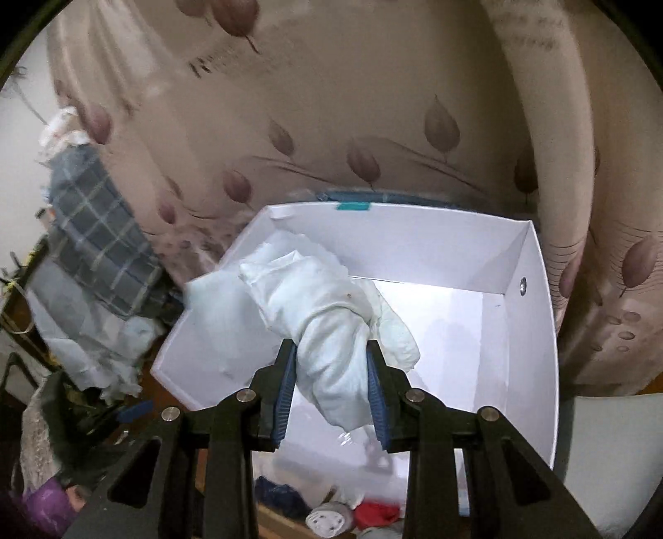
**What depth does the camera see pixel (x=188, y=182) at?**
Roughly 498 millimeters from the viewpoint.

**How far is pixel (x=459, y=121) from me, looking through this camera?**
About 258 millimeters from the camera.

**depth from camera for pixel (x=363, y=234)**
About 276 millimeters from the camera.

**Which is closer: pixel (x=302, y=122), pixel (x=297, y=455)?**
Pixel (x=297, y=455) is closer.

**which one closer to camera, pixel (x=187, y=184) or pixel (x=360, y=273)?**
It's pixel (x=360, y=273).

**What is the direct line distance between pixel (x=297, y=455) and pixel (x=360, y=273)?**
227 millimeters or so.

